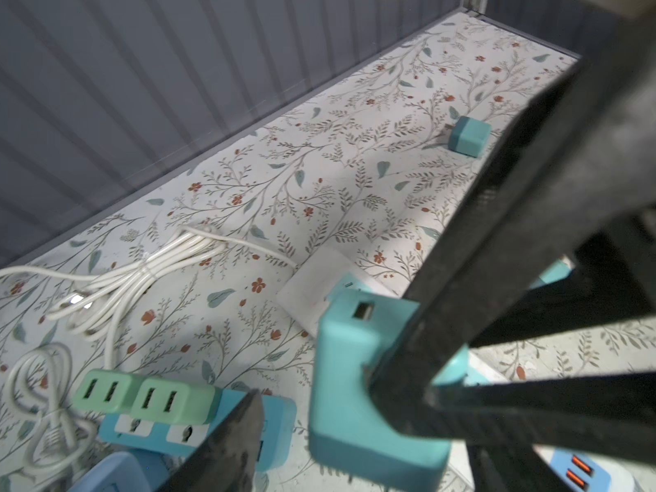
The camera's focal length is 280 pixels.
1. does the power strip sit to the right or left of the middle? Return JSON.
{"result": "left"}
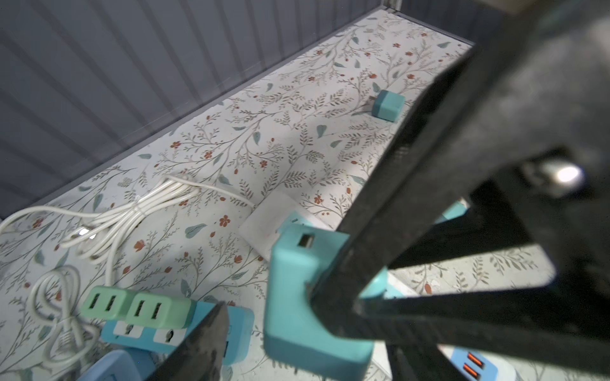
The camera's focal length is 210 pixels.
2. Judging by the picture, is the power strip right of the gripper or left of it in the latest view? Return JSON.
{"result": "left"}
